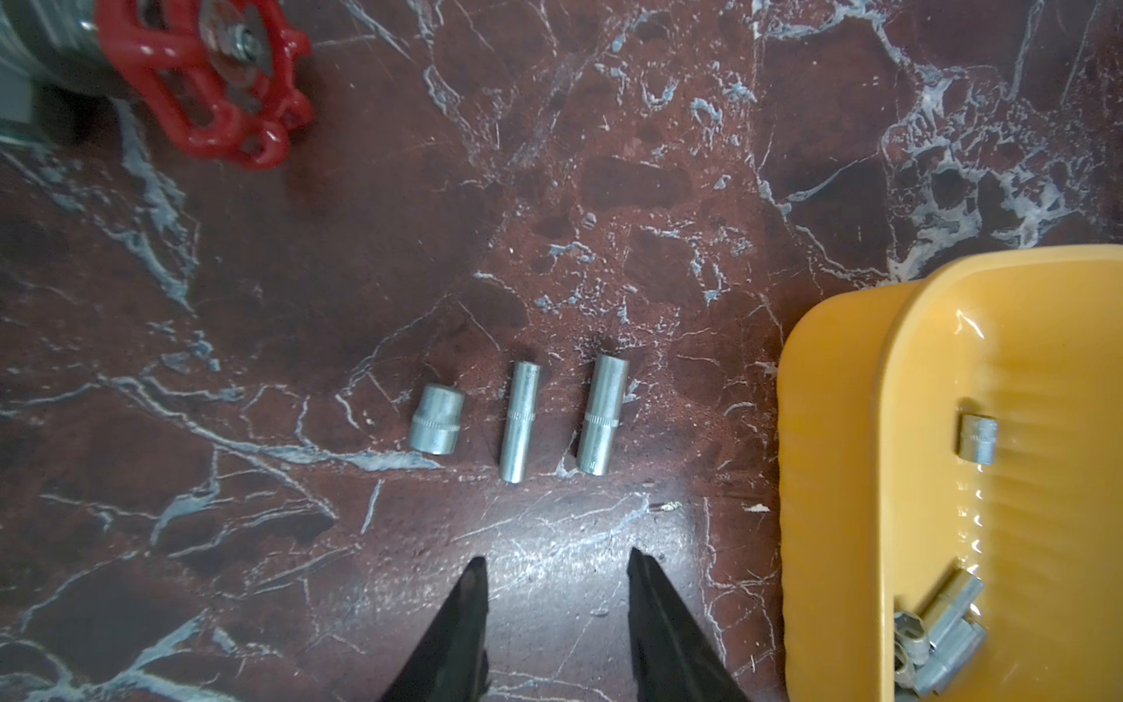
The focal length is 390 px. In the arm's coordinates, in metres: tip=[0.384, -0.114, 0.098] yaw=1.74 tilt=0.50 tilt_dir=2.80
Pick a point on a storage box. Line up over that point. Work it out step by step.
Storage box: pixel (820, 456)
Where the gripper would land: (517, 474)
Error right in the picture ≈ 0.122 m
Error up in the picture ≈ 0.006 m
Picture right, in the arm's axes = (cos(yaw), sin(yaw)) = (cos(1.74), sin(1.74)) = (-0.168, 0.986)
Picture up, in the arm's axes = (-sin(yaw), cos(yaw)) = (-0.986, -0.168)
Move = error right · picture right + error up · picture up = 0.122 · (-0.168, 0.986) + 0.006 · (-0.986, -0.168) = (-0.026, 0.119) m
Goal = tip + move = (0.384, -0.114) + (-0.026, 0.119) = (0.358, 0.005) m
Length of the move = √((-0.026)² + 0.119²) = 0.122 m
Lined up already (within 0.02 m)? 0.122 ≥ 0.02, so no
